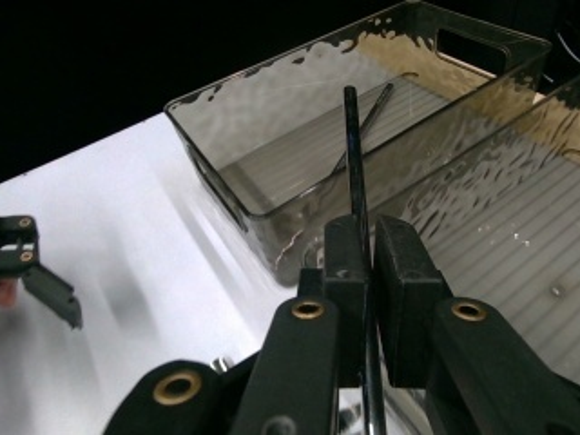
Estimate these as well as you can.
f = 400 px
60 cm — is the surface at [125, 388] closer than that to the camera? yes
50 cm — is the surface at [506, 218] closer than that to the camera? yes
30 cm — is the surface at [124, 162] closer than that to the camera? no
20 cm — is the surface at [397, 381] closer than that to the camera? yes
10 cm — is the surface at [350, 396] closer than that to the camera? no
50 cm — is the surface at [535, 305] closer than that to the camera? yes
